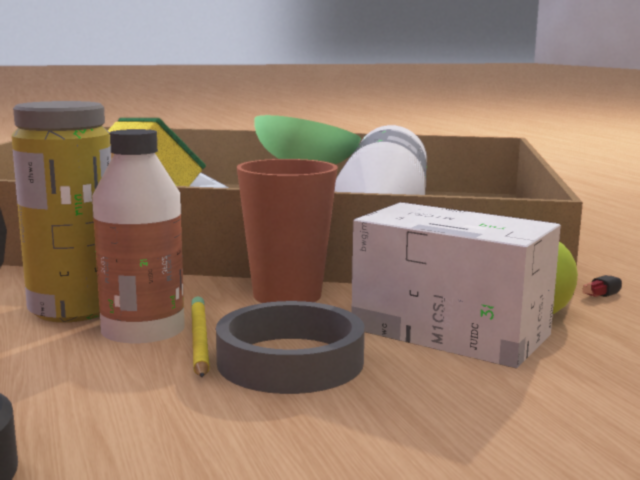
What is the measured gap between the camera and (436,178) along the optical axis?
1010 millimetres

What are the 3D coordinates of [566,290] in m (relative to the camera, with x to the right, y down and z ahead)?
(0.172, 0.035, 0.547)

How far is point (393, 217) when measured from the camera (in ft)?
1.75

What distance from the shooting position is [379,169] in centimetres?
72.0

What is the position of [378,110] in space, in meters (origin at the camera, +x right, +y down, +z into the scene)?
(0.158, -0.350, 2.124)

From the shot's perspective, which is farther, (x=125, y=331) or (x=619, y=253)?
(x=619, y=253)

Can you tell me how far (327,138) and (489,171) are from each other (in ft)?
0.88

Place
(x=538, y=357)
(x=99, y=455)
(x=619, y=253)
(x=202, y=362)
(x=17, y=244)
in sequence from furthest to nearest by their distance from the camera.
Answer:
(x=619, y=253) → (x=17, y=244) → (x=538, y=357) → (x=202, y=362) → (x=99, y=455)

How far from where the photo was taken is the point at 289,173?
2.049 feet

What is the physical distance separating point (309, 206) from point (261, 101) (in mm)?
1854

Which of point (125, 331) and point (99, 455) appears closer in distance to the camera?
point (99, 455)

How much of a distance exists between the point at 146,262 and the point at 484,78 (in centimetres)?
347.2

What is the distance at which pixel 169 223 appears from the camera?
510 millimetres

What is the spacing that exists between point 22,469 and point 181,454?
0.07 metres

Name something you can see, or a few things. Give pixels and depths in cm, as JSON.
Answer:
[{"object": "plug", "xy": [603, 286], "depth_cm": 61.2}, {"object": "bowl", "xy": [305, 139], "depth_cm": 82.7}]

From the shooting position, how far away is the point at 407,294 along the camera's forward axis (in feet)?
1.69

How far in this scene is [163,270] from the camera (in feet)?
1.68

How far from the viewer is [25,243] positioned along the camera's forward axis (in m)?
0.54
